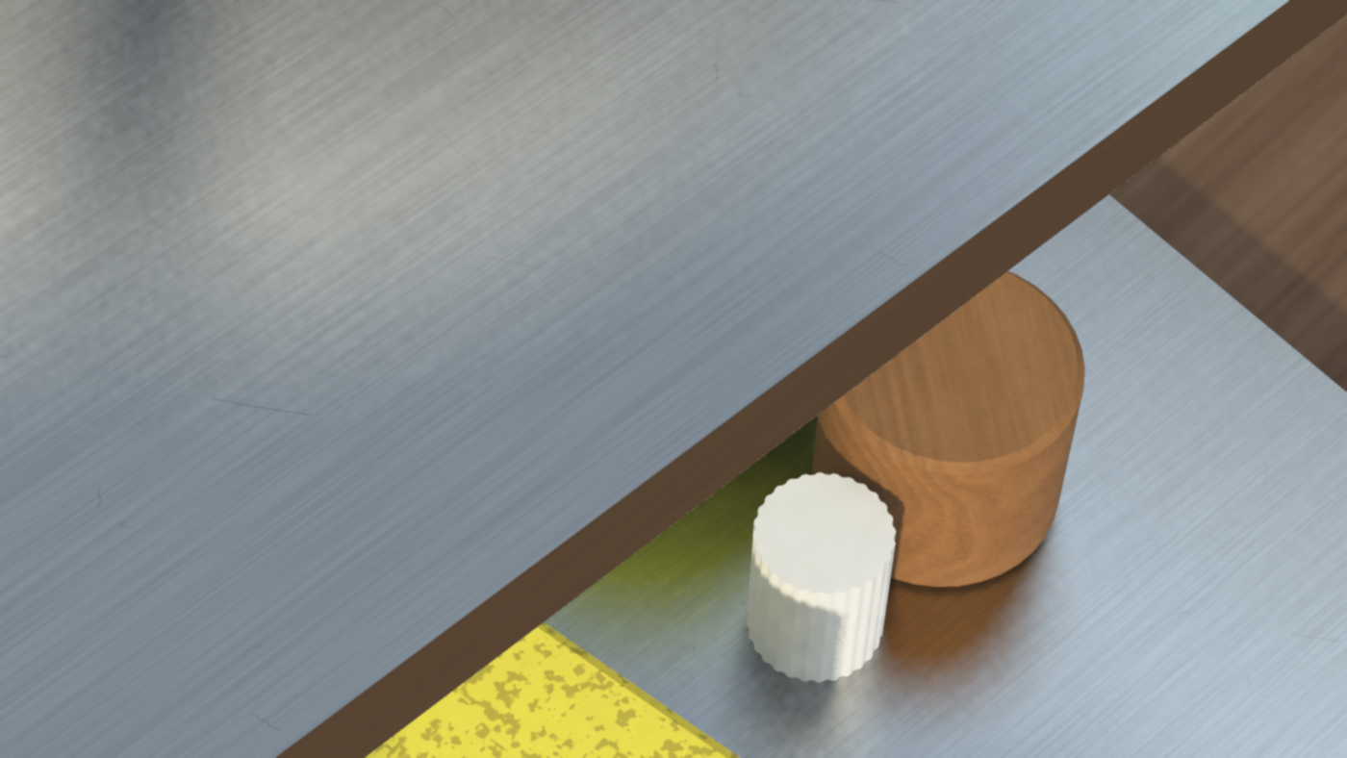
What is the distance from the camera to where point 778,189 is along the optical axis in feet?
0.792

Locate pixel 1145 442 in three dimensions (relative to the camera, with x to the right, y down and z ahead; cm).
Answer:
(7.1, 1.0, 50.2)

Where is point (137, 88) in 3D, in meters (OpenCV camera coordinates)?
(-0.039, -0.021, 0.245)

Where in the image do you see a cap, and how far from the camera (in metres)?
(820, 576), 0.459 metres

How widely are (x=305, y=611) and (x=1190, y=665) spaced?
27.9 centimetres

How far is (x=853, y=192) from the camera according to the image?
24.1cm

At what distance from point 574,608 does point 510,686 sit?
0.050 meters

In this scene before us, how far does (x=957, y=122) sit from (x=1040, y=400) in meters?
0.225

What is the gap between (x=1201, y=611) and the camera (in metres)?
0.486

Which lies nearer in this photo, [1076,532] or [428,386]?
[428,386]

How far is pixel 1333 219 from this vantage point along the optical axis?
537 mm

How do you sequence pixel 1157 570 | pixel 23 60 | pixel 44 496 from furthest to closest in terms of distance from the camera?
pixel 1157 570, pixel 23 60, pixel 44 496

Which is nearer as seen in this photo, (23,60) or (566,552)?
(566,552)

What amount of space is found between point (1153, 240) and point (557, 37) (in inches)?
11.31

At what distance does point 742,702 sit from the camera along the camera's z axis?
0.476 metres

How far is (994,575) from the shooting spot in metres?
0.487

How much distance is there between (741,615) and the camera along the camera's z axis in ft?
1.589

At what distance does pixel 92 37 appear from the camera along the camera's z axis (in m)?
0.248
